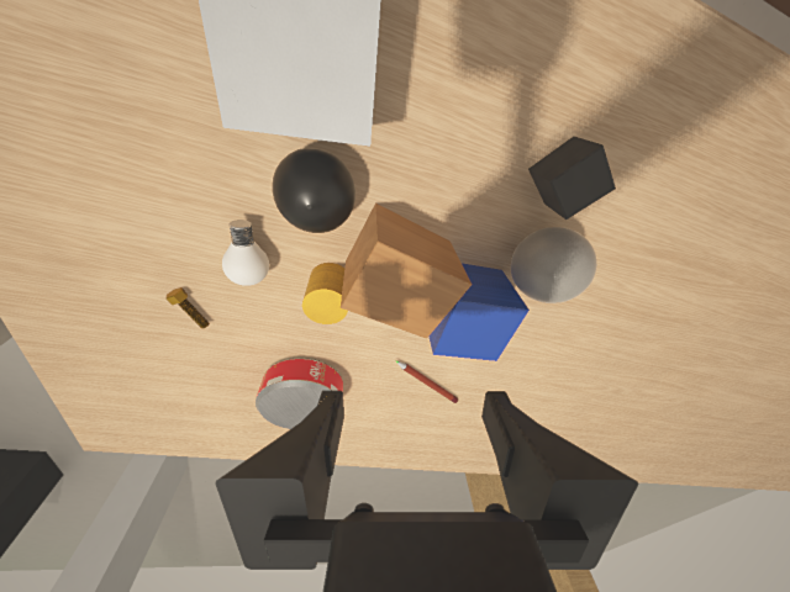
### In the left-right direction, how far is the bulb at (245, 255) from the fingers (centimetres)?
left: 11.1

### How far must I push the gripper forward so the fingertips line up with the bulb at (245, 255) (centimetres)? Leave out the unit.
9.1

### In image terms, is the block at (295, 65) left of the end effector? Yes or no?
Yes

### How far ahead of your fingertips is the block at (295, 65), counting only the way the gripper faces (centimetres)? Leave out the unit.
3.2

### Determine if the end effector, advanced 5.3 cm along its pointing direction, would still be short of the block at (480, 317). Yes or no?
Yes

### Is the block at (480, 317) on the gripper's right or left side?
right

